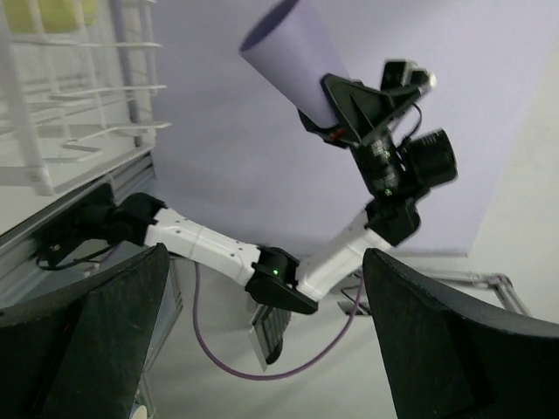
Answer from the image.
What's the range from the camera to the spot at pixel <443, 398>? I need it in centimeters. 7.8 cm
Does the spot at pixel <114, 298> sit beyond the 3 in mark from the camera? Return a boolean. true
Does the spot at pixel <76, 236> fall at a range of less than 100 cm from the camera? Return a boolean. true
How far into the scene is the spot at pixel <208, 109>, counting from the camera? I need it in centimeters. 79.0 cm
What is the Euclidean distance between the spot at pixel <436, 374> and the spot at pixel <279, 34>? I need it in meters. 0.297 m
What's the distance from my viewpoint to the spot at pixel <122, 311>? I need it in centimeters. 10.6 cm
